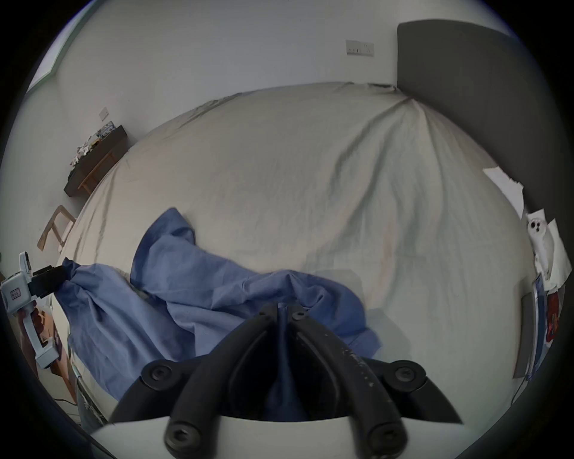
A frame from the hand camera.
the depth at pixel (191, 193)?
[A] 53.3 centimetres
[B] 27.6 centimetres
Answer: B
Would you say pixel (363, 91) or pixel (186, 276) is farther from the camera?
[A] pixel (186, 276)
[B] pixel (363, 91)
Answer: B
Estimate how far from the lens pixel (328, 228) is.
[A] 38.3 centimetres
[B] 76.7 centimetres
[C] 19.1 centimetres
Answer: C
